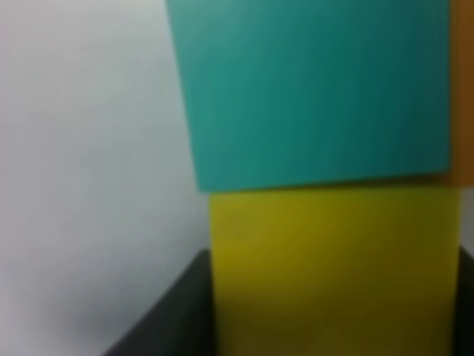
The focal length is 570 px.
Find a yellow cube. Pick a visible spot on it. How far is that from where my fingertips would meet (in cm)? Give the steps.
Where the fingertips would meet: at (322, 279), depth ≈ 12.0 cm
Yellow cube: at (334, 266), depth ≈ 9.7 cm
Ahead = object depth - fingertip depth = 9.7 - 12.0 = -2.3 cm
Right of the fingertips ≈ 0.1 cm
Down from the fingertips ≈ -0.8 cm
Distance = sqrt(ahead^2 + right^2 + down^2) = sqrt((-2.3)^2 + 0.1^2 + (-0.8)^2) = 2.4 cm
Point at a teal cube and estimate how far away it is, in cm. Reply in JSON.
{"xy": [312, 43], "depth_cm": 8.4}
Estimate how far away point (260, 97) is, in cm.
8.6
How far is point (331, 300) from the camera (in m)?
0.098
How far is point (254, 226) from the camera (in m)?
0.095
